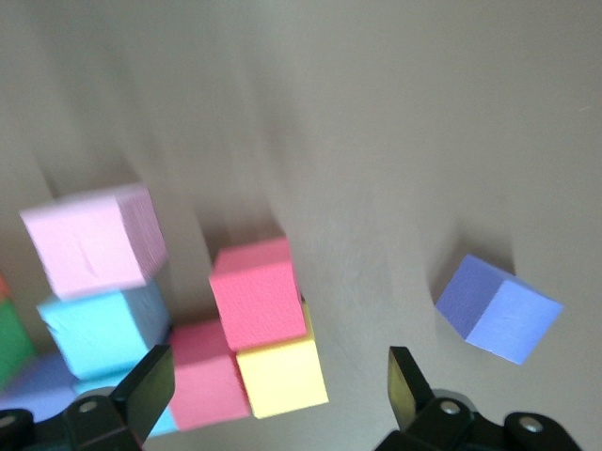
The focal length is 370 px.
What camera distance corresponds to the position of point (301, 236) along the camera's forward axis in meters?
0.315

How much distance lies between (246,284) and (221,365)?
0.070 meters

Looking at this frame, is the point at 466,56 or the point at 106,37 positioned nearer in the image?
the point at 106,37

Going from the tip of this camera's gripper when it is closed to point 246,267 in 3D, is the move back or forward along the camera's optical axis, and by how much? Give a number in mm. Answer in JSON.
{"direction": "forward", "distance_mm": 99}

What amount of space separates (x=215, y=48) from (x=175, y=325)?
9.30 inches

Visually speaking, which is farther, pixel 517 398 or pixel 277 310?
pixel 517 398

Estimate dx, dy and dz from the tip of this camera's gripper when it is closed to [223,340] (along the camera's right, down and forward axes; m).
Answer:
(-0.055, 0.028, 0.132)

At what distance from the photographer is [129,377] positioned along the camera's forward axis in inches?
4.81

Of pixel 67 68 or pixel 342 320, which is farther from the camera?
pixel 342 320

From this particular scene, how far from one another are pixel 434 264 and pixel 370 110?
15.0 cm

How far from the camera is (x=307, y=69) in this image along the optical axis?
10.98 inches

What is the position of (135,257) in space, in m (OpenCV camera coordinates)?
(-0.116, 0.019, 0.250)

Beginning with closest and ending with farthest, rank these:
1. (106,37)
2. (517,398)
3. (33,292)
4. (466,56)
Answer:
(106,37) → (466,56) → (33,292) → (517,398)

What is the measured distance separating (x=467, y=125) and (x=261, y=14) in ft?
0.605

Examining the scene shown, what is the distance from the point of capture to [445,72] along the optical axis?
287 mm

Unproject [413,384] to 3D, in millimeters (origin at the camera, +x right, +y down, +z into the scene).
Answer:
(36, 51, 119)

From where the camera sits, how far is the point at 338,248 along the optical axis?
32.2 centimetres

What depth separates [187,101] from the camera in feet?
0.914

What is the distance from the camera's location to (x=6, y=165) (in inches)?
11.06

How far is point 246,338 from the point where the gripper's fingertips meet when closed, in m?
0.111

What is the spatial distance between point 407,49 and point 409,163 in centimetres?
8.9

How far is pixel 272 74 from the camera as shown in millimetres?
278

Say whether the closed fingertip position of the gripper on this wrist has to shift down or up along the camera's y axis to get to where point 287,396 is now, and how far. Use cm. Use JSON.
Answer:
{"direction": "down", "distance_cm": 6.8}

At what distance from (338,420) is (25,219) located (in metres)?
0.329

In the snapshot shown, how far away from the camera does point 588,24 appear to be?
0.286 meters

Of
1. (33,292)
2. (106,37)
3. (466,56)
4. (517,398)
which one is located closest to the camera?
(106,37)

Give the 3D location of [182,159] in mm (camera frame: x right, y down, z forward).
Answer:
(-96, -56, 290)
